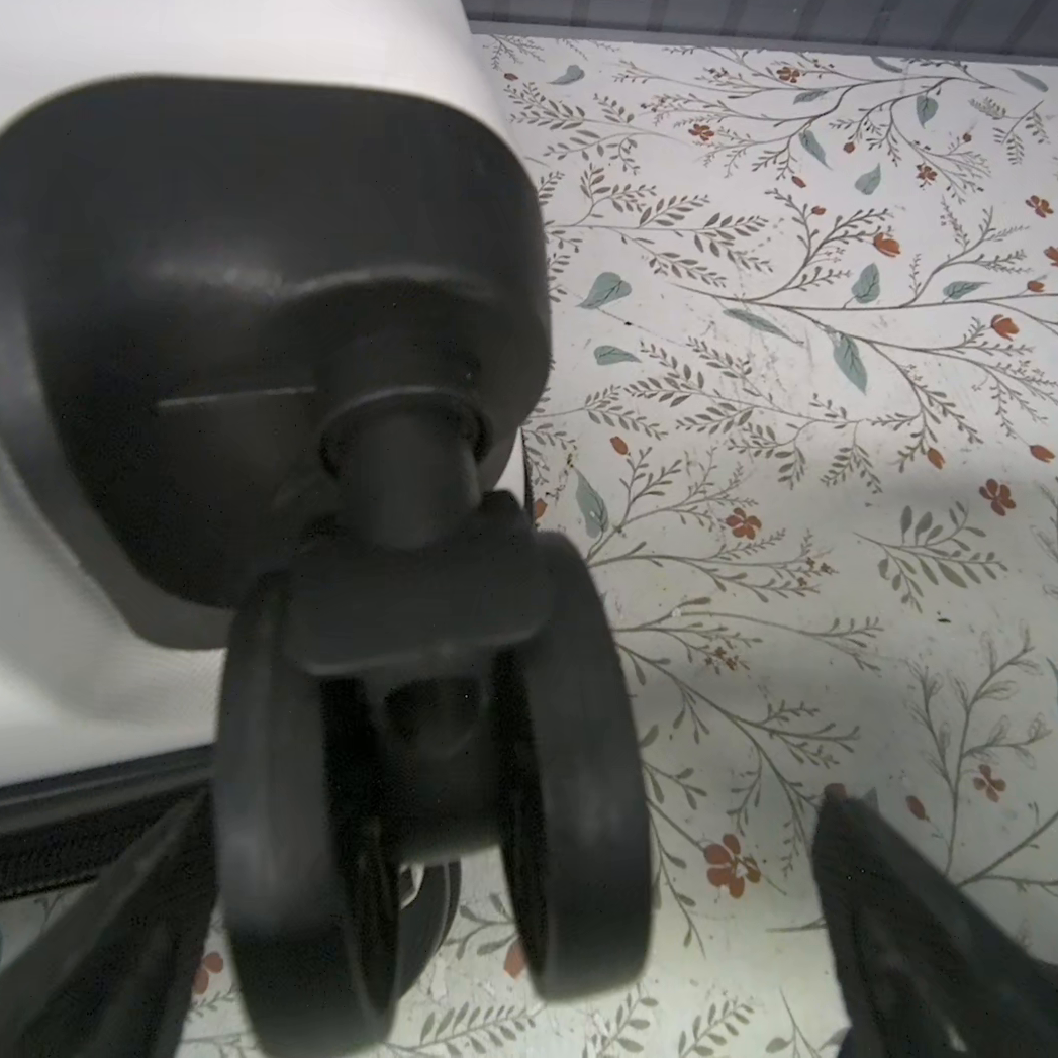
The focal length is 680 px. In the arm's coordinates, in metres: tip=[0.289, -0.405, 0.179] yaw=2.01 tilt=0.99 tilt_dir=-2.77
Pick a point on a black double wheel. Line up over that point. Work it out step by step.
Black double wheel: at (437, 791)
Going straight down, the gripper lands at: (510, 846)
Error right in the image ≈ -0.011 m
Error up in the image ≈ 0.005 m
Image right, in the arm's axes = (cos(yaw), sin(yaw)) = (cos(2.01), sin(2.01)) = (-0.425, 0.905)
Image up, in the arm's axes = (-sin(yaw), cos(yaw)) = (-0.905, -0.425)
Move = error right × image right + error up × image up = -0.011 × (-0.425, 0.905) + 0.005 × (-0.905, -0.425) = (0.000, -0.012) m
New position = tip + move = (0.289, -0.405) + (0.000, -0.012) = (0.289, -0.417) m
Length of the move = √(0.000² + (-0.012)²) = 0.012 m
Lined up already (within 0.02 m)? 0.012 < 0.02, so yes
